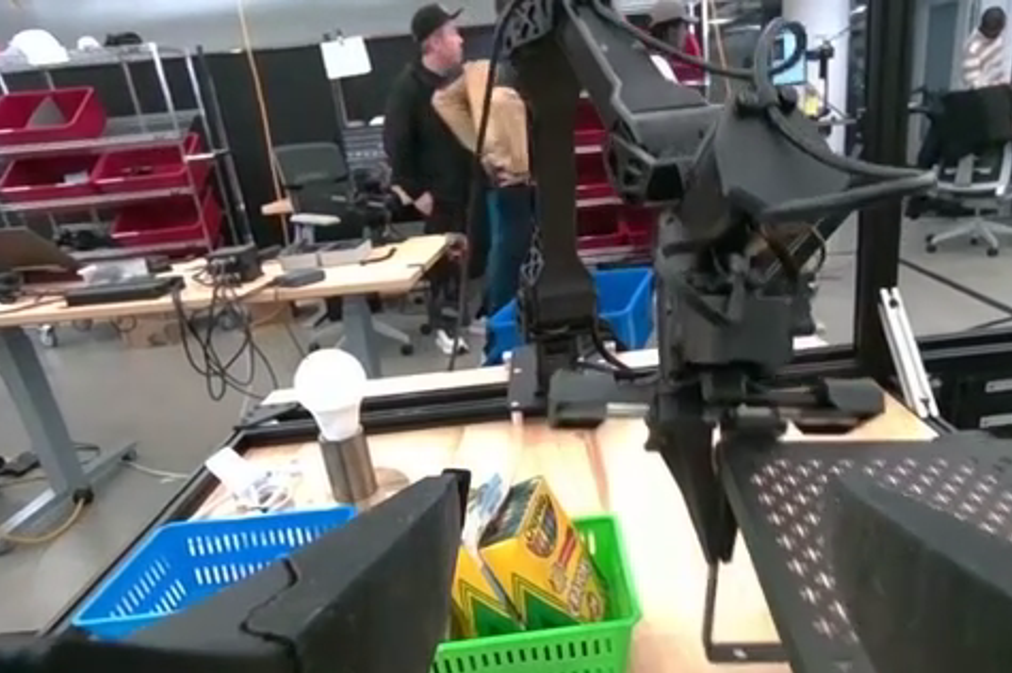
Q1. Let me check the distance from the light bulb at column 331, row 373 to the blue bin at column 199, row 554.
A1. It's about 0.171 m.

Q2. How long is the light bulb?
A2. Estimated 0.076 m.

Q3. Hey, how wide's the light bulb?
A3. Roughly 0.053 m.

